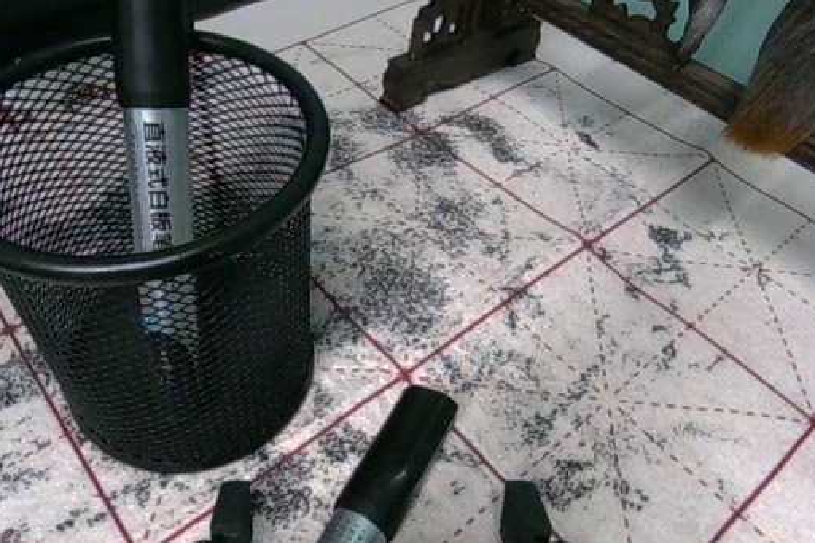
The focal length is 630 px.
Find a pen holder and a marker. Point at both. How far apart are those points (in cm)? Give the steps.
Pen holder: at (24, 158), depth ≈ 17.2 cm
Marker: at (378, 494), depth ≈ 17.4 cm
Gap across the image ≈ 13.5 cm
Depth gap = 17.4 - 17.2 = 0.2 cm
Straight-line distance = √(gap across the image² + depth gap²) = √(13.5² + 0.2²) = 13.5 cm
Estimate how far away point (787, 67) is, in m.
0.186
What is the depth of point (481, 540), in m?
0.184
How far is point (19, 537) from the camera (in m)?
0.177
